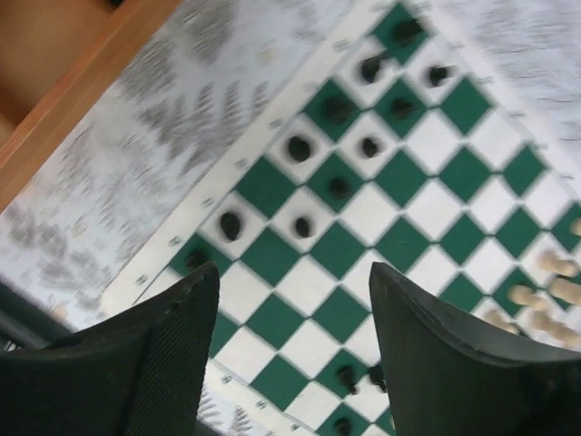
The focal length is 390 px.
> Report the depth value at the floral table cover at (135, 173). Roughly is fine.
Estimated at 28 cm.
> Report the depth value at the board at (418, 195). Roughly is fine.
Estimated at 31 cm.
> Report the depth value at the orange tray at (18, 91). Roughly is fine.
Estimated at 26 cm.
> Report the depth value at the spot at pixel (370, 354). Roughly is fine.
Estimated at 32 cm.
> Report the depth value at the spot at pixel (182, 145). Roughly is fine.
Estimated at 28 cm.
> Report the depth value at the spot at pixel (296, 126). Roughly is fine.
Estimated at 29 cm.
